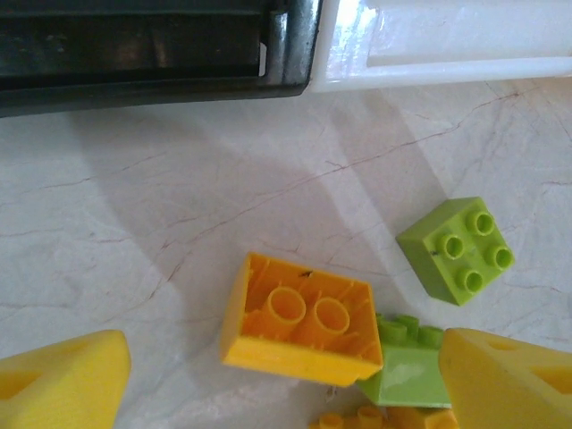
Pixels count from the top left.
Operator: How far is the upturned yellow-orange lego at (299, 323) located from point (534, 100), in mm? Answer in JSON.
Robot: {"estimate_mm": 156}
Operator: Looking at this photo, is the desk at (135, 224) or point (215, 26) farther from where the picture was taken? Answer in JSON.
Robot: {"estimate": "desk at (135, 224)"}
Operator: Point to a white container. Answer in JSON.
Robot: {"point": [447, 73]}
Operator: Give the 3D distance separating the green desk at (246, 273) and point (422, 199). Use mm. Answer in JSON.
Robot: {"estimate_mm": null}
